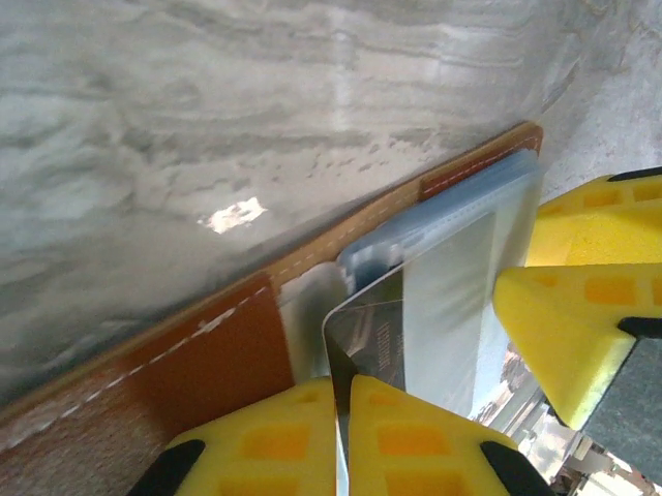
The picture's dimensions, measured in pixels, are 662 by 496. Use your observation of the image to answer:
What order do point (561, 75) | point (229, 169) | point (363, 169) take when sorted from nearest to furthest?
point (229, 169) < point (363, 169) < point (561, 75)

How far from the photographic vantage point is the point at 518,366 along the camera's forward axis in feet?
0.77

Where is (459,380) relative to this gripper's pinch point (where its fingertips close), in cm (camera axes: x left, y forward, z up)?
(-3.8, 3.7, -0.7)

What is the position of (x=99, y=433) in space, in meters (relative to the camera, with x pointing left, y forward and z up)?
(0.035, 0.059, -0.027)

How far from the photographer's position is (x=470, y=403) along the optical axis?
0.477 feet

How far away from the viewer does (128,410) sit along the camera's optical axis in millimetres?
61

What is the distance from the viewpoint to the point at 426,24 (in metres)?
0.08

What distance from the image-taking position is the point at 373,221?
0.09m

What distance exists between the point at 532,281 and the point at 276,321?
0.07 meters

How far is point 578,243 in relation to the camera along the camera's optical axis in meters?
0.13

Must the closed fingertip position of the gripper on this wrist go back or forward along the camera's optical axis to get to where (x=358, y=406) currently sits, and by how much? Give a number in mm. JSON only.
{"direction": "back", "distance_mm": 19}

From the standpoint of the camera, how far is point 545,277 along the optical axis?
0.11 metres

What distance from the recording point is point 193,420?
69 mm

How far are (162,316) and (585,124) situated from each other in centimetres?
16.9

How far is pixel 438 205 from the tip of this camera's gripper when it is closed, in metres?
0.05

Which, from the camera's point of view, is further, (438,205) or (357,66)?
(438,205)

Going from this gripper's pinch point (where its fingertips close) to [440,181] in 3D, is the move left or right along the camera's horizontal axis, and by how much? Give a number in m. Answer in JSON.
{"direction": "right", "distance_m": 0.024}

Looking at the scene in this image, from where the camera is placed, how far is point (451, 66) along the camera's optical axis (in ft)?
0.29

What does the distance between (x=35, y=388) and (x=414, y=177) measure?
79mm

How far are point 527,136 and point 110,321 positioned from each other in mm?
120

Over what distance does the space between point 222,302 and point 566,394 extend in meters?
0.09

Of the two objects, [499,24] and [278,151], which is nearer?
[278,151]

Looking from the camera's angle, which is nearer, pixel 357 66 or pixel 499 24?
pixel 357 66

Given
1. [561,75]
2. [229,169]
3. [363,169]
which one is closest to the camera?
[229,169]

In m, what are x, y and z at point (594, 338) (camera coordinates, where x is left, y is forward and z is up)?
(-0.056, 0.086, -0.019)

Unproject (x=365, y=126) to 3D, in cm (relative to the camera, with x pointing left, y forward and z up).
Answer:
(-0.6, 7.7, 2.3)

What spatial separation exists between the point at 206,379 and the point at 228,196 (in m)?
0.03
